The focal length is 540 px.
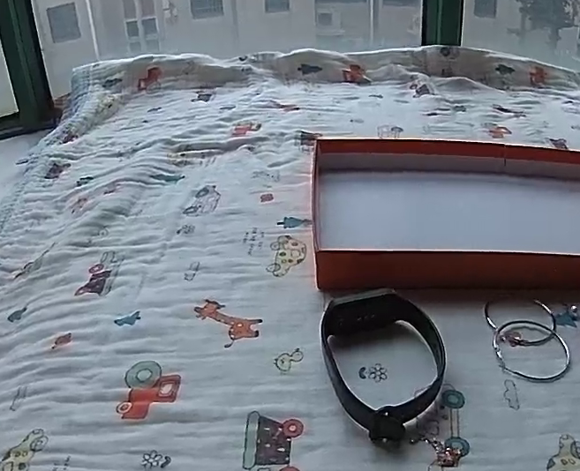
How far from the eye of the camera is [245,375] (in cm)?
30.4

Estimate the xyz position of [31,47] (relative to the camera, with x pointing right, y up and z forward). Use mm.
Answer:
(-385, 306, 730)

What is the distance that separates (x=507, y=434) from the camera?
25.5cm

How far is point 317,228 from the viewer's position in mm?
410

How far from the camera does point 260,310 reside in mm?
353

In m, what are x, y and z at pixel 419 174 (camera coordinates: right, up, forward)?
(0.123, 0.062, 0.512)

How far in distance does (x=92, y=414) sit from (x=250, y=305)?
0.127 m

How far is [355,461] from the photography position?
24.8 centimetres

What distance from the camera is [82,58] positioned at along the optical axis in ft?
2.536

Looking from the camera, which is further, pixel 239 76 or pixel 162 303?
pixel 239 76

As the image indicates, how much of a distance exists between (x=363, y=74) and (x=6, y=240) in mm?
515

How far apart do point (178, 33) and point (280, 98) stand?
0.212 meters

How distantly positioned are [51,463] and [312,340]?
170 mm

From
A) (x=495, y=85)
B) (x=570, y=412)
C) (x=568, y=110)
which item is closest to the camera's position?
(x=570, y=412)

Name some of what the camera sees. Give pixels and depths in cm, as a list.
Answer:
- soft quilt (136,236): 44.4 cm

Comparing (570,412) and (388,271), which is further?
(388,271)

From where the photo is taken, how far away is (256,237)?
430 mm

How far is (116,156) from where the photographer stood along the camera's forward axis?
1.929ft
